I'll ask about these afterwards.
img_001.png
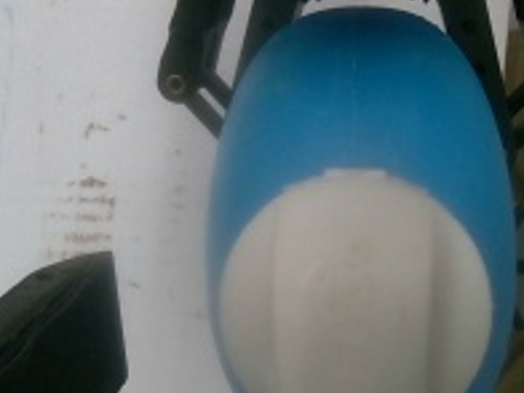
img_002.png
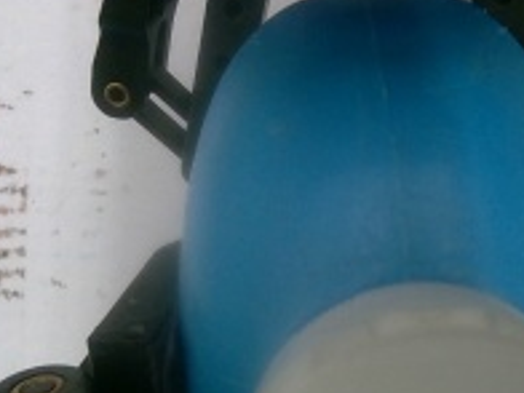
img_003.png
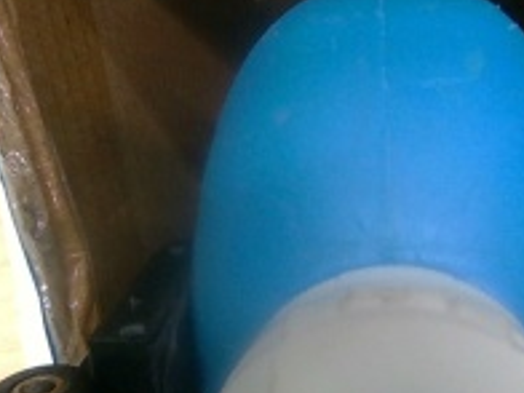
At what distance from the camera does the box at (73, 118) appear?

89 mm.

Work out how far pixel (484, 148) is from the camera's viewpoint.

71 mm.

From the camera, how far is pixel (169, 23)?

133 mm.

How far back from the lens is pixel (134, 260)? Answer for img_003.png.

84 mm.

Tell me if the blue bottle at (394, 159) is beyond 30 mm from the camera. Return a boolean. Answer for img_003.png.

True

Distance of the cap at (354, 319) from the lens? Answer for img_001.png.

67 mm.

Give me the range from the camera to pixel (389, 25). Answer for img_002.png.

78 mm.

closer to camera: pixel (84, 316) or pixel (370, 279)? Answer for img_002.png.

Pixel (370, 279).

